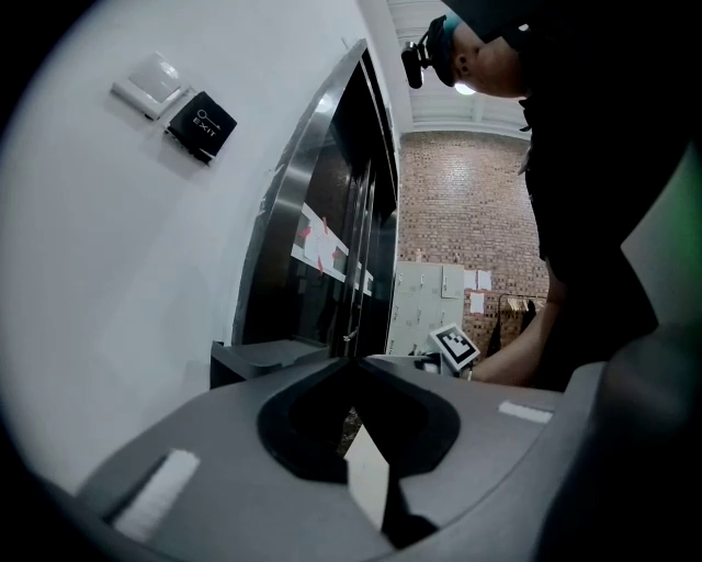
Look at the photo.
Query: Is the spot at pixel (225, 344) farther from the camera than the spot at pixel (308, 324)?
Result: no
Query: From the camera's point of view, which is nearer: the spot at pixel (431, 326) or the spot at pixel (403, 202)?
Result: spot at pixel (431, 326)
